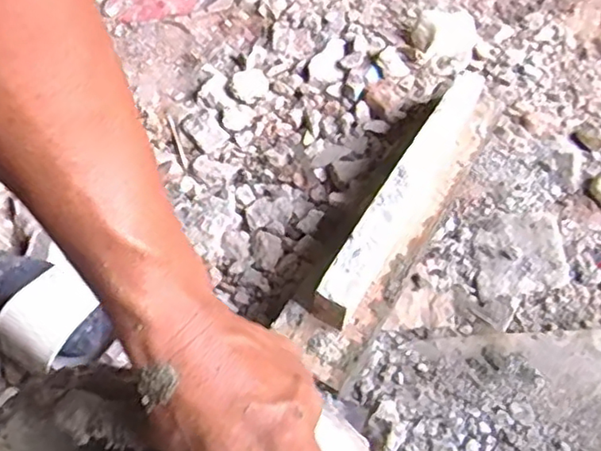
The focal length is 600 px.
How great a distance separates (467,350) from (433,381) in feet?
0.156

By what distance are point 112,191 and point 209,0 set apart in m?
0.917

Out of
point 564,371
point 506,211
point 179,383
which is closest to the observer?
point 179,383

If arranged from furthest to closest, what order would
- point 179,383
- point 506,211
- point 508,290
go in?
point 506,211 > point 508,290 > point 179,383

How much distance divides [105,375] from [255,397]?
112mm

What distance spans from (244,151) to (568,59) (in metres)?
0.516

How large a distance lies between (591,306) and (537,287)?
5.5cm

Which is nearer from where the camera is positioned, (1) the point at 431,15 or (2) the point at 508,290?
(2) the point at 508,290

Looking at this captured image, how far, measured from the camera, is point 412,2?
1006 mm

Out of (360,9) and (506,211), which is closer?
(506,211)

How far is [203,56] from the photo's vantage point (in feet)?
3.234

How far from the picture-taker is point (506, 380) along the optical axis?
57.2cm

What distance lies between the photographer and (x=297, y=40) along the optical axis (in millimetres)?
954

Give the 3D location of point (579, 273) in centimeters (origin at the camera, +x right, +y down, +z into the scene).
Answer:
(30.0, 5.2, 63.0)

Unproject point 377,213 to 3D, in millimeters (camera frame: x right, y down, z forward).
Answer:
(81, -13, 628)

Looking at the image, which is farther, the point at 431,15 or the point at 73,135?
the point at 431,15

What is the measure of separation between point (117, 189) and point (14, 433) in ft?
0.670

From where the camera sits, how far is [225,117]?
85.8 centimetres

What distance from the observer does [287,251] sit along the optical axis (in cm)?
71.1

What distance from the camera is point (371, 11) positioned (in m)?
1.005

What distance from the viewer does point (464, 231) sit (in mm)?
694

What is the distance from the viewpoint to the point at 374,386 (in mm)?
600

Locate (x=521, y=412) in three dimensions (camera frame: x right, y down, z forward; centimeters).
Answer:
(20.8, 17.6, 55.3)
